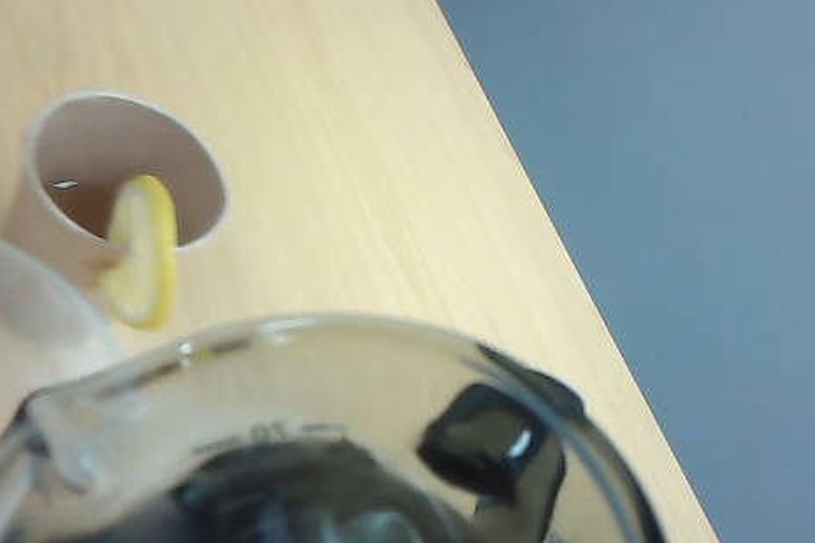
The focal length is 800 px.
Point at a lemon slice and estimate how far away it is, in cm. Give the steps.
Pixel: (139, 287)
Edge pixels: (136, 325), (141, 176)
Size in the image = sqrt((141 - 136)**2 + (325 - 176)**2) = 149 px
Actual size ~ 5.1 cm
Depth = focal length * actual size / size in the image = 800 * 5.1 / 149 = 27.4 cm
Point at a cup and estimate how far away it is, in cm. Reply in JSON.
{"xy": [92, 139], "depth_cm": 32.3}
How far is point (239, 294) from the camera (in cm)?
42.2
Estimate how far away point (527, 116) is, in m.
2.09
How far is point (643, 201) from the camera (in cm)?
185.2
